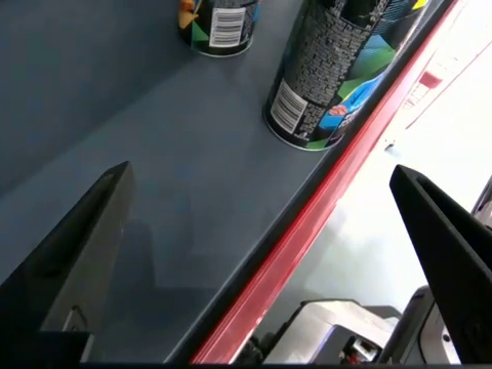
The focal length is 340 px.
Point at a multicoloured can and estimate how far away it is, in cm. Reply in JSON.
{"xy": [350, 34], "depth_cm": 17.0}
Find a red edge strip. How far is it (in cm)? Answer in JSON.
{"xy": [220, 349], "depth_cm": 18.1}
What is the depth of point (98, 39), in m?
0.275
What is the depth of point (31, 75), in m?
0.247
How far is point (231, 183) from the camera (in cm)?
22.5
